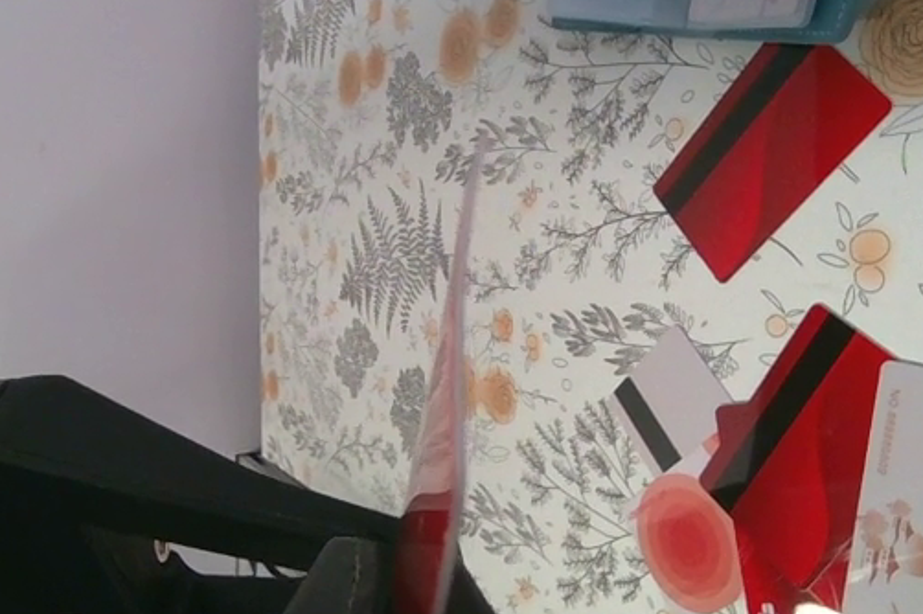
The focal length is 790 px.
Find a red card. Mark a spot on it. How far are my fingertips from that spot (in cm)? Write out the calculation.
Where the fingertips would meet: pixel (400, 576), depth ≈ 9.5 cm
Red card: pixel (800, 109), depth ≈ 27.0 cm
Ahead = object depth - fingertip depth = 27.0 - 9.5 = 17.5 cm
Right of the fingertips ≈ 14.1 cm
Down from the fingertips ≈ -9.8 cm
Distance = sqrt(ahead^2 + right^2 + down^2) = sqrt(17.5^2 + 14.1^2 + (-9.8)^2) = 24.5 cm
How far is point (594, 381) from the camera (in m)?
0.363
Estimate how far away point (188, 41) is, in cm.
77.8
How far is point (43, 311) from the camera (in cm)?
73.6
